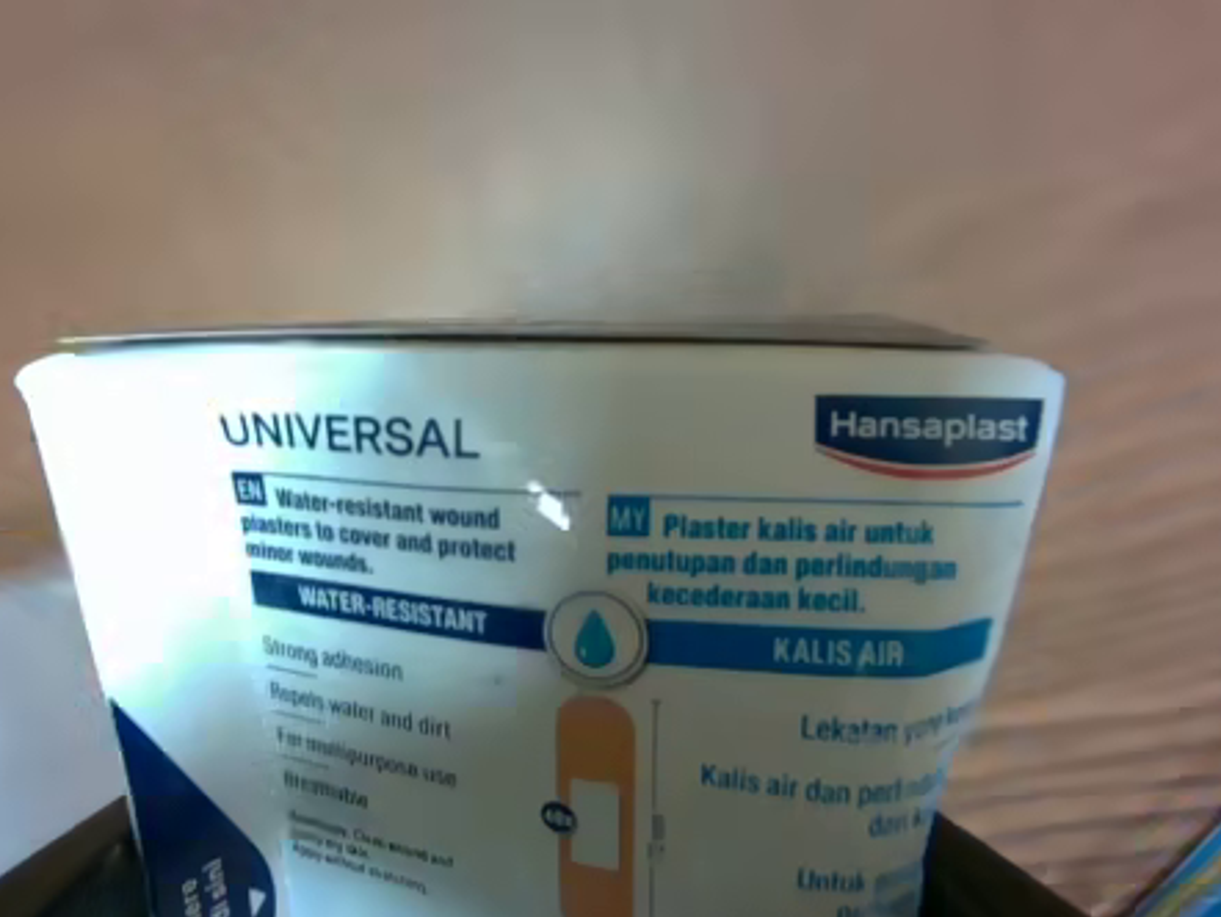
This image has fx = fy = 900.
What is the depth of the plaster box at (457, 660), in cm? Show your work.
Actual size ≈ 7.5 cm
Edge pixels: (95, 660), (993, 660)
Size in pixels = 993 - 95 = 898 px
Distance from the camera = focal length * actual size / size in pixels = 900 * 7.5 / 898 = 7.5 cm
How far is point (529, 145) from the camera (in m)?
0.195
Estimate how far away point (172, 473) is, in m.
0.073
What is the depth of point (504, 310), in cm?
20.1
